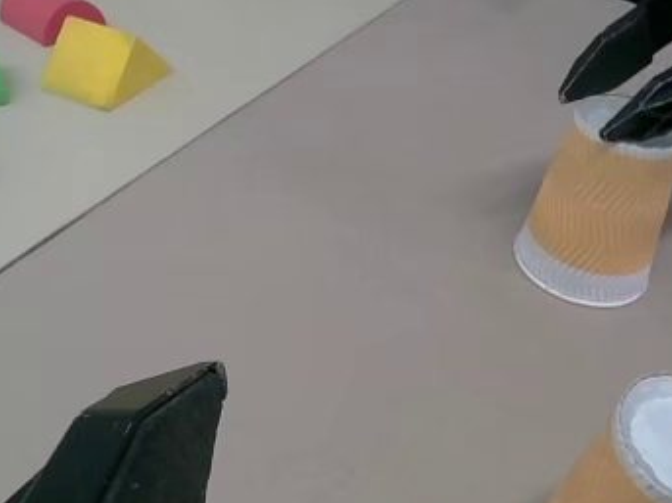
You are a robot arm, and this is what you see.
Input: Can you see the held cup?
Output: yes
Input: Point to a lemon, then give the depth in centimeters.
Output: The camera can't see the lemon from here.
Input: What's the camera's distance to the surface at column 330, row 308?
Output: Maybe 34.9 centimetres.
